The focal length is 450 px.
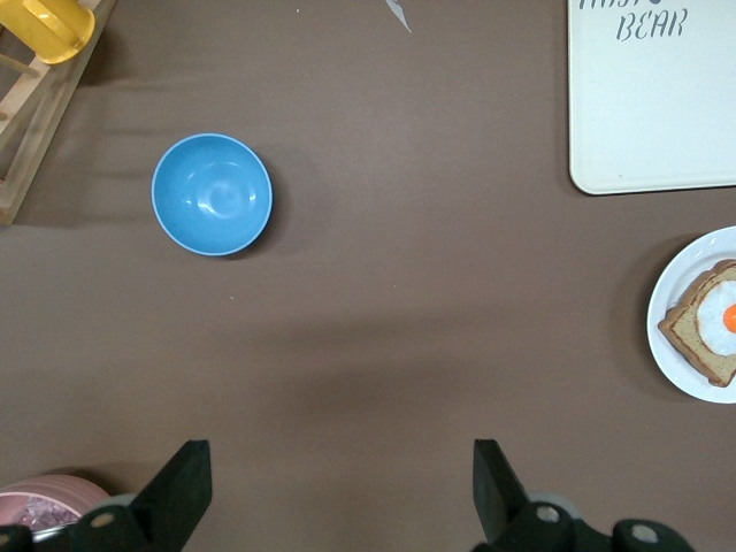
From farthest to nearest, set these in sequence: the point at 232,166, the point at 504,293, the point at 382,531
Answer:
the point at 382,531 > the point at 504,293 > the point at 232,166

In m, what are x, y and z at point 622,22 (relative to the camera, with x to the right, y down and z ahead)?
(0.297, -0.306, 0.522)

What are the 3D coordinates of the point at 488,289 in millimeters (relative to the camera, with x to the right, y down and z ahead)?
(146, 10, 560)

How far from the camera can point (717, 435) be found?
58.7 cm

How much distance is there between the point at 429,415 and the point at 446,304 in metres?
0.148

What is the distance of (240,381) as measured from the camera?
1.875 feet

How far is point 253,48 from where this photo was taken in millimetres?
522

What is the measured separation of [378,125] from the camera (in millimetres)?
534

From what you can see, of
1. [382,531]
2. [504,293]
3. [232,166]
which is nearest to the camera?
[232,166]

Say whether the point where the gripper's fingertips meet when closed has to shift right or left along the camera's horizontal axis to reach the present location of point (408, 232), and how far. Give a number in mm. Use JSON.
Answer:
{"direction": "right", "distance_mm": 56}

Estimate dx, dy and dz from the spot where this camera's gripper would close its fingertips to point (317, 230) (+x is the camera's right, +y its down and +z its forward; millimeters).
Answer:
(-56, -124, 385)

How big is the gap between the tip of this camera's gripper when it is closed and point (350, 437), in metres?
0.441

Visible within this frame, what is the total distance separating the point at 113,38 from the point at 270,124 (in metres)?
0.208

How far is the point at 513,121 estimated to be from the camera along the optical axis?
0.535 meters

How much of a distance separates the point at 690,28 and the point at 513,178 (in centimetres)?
26.8

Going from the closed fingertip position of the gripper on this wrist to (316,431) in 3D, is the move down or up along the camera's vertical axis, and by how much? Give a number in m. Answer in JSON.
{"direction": "down", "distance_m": 0.134}

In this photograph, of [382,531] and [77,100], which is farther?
[382,531]

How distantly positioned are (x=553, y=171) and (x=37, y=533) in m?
0.763

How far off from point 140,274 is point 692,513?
79.5cm

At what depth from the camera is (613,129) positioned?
53.7cm

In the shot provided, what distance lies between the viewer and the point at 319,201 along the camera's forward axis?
1.786ft

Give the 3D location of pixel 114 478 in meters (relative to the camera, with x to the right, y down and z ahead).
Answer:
(-0.342, 0.263, 0.587)

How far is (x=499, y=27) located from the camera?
52.1 cm

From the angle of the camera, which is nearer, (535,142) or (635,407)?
(535,142)

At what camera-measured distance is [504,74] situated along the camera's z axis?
1.732 feet

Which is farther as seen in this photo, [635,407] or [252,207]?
[635,407]

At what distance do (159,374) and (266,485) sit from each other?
203 millimetres
